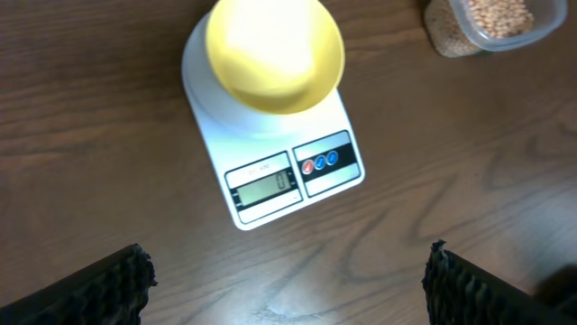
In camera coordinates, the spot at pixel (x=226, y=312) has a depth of 28.9 centimetres.
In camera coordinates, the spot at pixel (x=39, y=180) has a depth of 26.1 centimetres.
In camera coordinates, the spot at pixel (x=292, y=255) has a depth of 31.2 centimetres.
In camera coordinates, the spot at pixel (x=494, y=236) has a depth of 38.3 centimetres.
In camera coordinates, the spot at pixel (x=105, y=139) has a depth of 27.9 centimetres.
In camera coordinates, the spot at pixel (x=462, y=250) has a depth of 36.7 centimetres.
